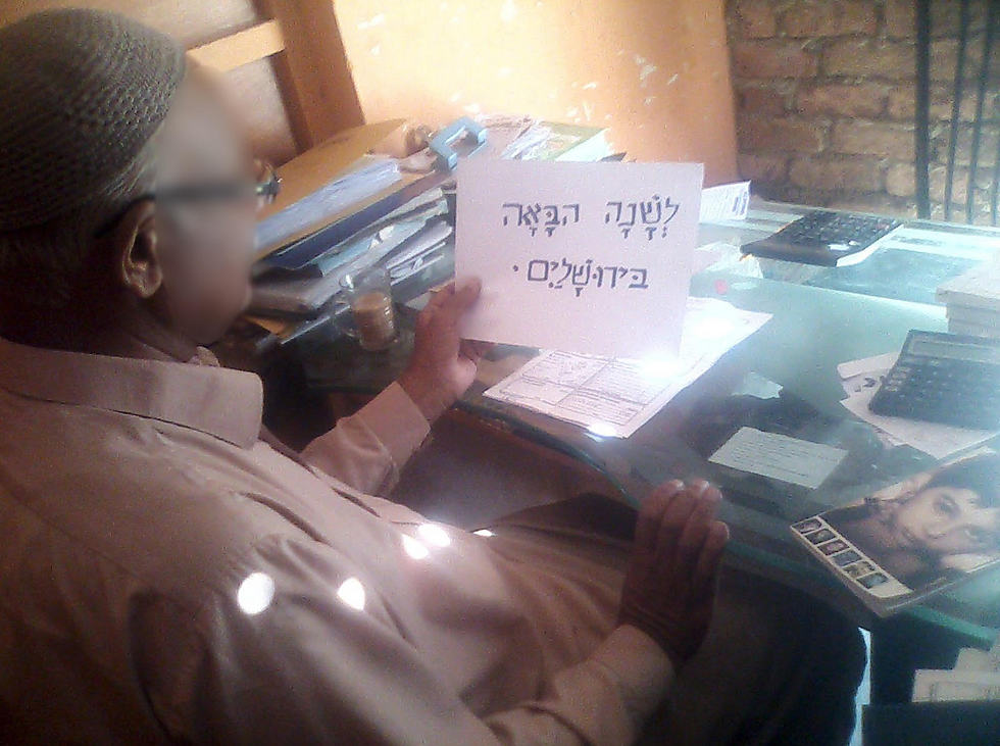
[request] What is the longest measurement of the black calculator near (x=825, y=239)?
A: 5.7 cm
B: 10.4 cm
C: 18.7 cm
[reply] C
[request] What is the longest measurement of the paper scrap near (x=628, y=380)?
A: 29.1 cm
B: 14.0 cm
C: 124.6 cm
D: 60.2 cm
[reply] A
[request] What is the longest measurement of the eyeglasses?
A: 12.5 cm
B: 1.4 cm
C: 6.0 cm
D: 2.9 cm
[reply] A
